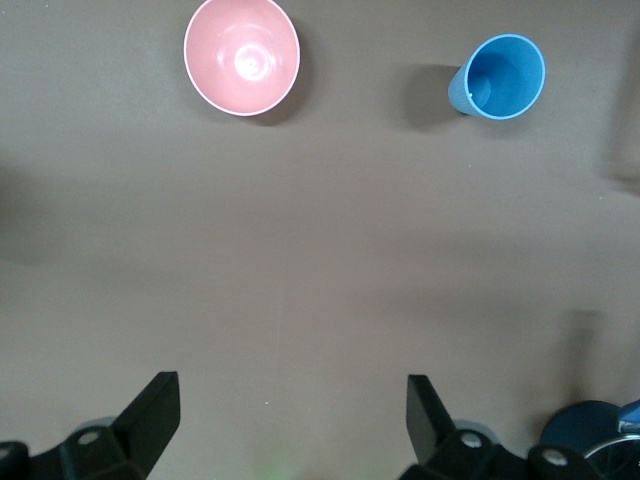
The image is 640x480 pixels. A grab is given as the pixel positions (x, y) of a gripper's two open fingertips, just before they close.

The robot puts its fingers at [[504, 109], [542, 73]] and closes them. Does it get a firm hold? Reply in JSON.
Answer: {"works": false, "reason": "finger_hits_object"}

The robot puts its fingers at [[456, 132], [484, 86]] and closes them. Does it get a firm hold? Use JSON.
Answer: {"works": true}

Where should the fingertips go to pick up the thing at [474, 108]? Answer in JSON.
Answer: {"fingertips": [[480, 124], [484, 38]]}

